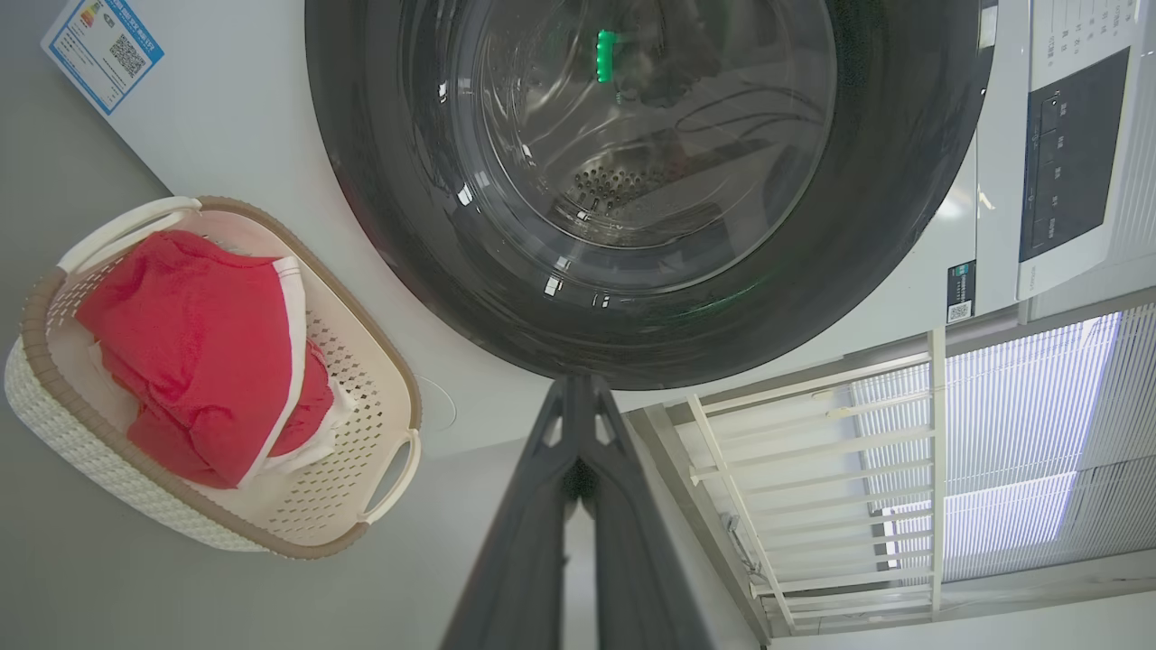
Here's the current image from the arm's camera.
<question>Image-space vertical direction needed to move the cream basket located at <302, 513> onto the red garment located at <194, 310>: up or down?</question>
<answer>up</answer>
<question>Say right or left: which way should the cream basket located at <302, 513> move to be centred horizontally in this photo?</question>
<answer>right</answer>
